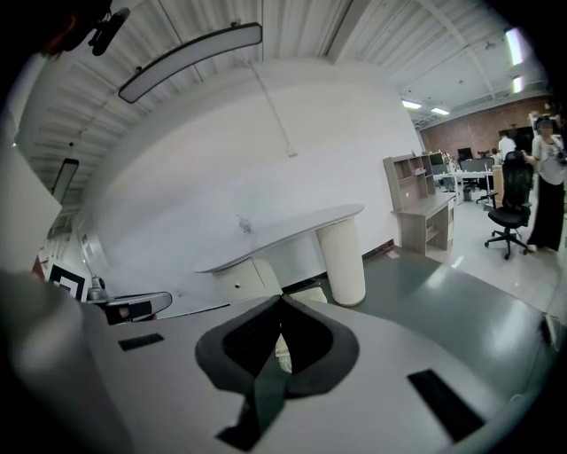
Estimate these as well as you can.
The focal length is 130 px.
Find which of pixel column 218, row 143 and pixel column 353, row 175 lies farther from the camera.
Pixel column 353, row 175
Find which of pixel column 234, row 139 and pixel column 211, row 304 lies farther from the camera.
Pixel column 211, row 304
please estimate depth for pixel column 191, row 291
Around 120.3 cm
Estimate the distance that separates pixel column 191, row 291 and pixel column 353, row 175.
Around 205.4 cm
